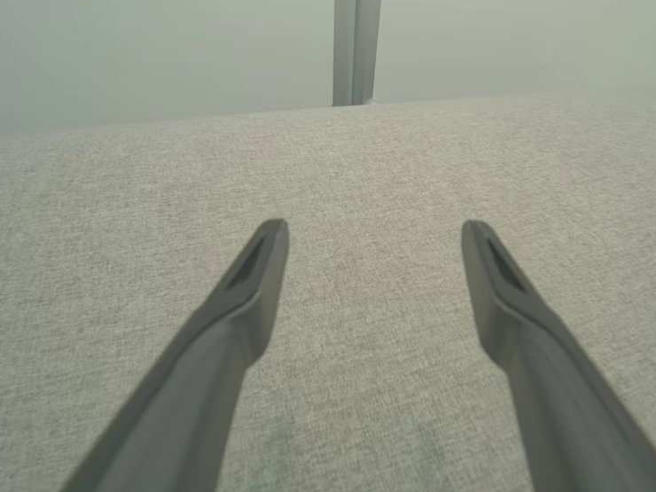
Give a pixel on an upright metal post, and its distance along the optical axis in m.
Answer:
(360,3), 0.577 m

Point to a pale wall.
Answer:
(61,12)

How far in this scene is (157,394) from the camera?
0.07 metres

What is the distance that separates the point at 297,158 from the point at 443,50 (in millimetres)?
509

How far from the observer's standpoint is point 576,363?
7.0 centimetres

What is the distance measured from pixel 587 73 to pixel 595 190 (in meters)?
0.66

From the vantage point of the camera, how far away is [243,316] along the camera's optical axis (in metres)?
0.09

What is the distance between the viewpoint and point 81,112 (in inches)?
22.44

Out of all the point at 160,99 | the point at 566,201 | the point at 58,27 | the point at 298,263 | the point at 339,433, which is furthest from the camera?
the point at 160,99

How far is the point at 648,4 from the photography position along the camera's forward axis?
67.4 cm

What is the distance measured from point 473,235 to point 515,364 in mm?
33

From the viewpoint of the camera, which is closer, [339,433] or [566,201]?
[339,433]

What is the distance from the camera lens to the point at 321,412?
0.476 feet

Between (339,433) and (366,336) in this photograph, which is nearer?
(339,433)

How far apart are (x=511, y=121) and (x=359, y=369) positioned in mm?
251

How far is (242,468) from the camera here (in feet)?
0.44

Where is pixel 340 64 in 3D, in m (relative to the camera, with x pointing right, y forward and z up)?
(0.020, 0.633, 0.271)

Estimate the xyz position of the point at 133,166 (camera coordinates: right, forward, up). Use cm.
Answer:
(-11.1, 25.5, 4.6)

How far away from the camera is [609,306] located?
18.0 cm
